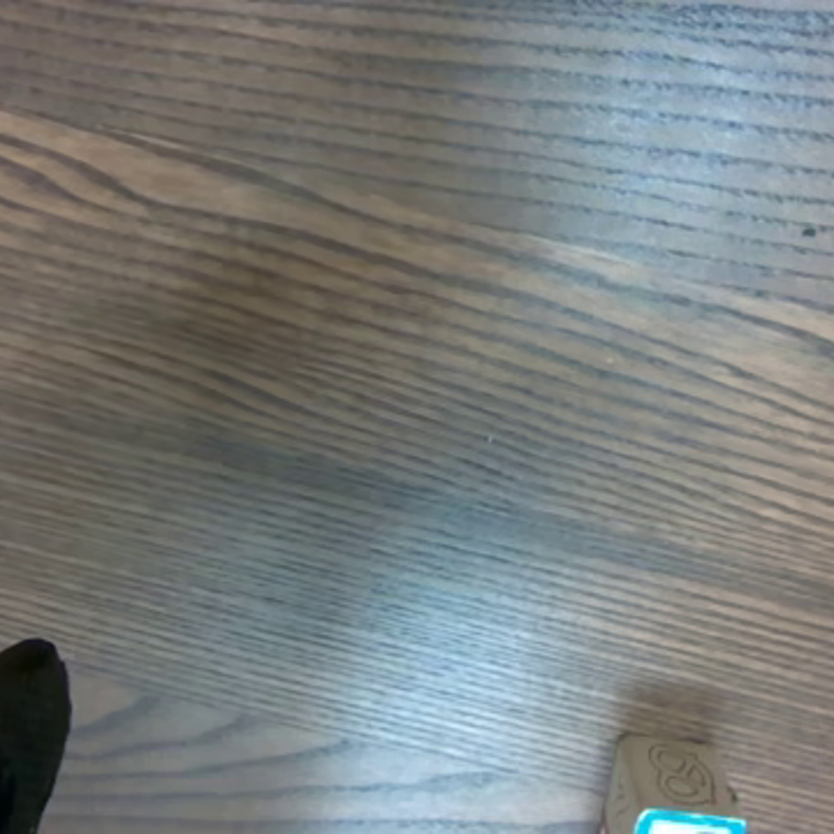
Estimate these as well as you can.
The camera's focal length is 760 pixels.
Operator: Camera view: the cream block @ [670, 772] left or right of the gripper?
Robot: I'd say right.
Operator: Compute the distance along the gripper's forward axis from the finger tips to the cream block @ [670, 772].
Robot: 8.4 centimeters more.
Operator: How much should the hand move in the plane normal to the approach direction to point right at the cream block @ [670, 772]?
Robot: It's 6.7 centimeters to the right and 12.1 centimeters down.
